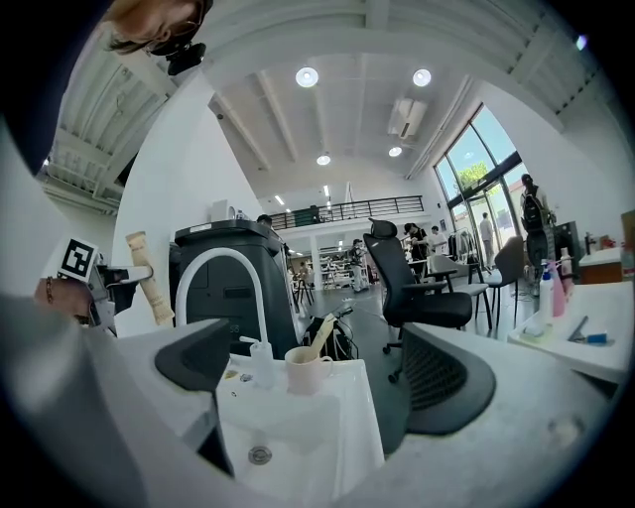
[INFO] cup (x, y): (307, 370)
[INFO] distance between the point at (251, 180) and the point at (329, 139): 12.5 feet
